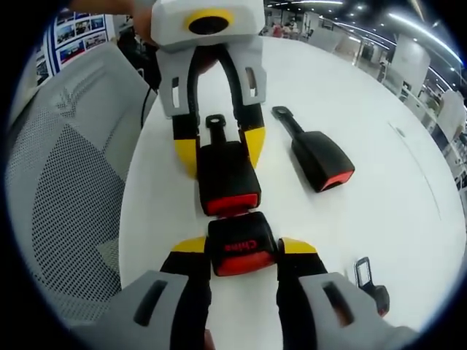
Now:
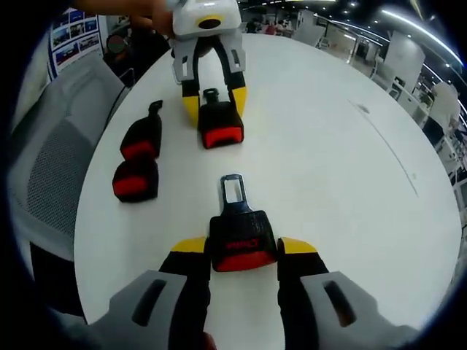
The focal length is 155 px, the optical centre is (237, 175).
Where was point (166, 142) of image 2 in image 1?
hidden
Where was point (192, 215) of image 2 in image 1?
hidden
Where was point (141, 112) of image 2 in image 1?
hidden
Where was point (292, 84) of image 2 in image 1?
[346, 103]
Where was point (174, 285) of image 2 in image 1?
on the gripper
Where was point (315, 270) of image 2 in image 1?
on the gripper
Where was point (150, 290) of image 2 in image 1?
on the gripper
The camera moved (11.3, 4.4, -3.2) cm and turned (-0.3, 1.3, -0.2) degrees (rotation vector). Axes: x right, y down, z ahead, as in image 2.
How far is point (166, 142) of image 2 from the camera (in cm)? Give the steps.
Match in image 1: hidden, so can't triangulate
Depth ≈ 20.2 cm
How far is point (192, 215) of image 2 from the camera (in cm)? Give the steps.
Match in image 1: hidden, so can't triangulate
Depth ≈ 14.6 cm
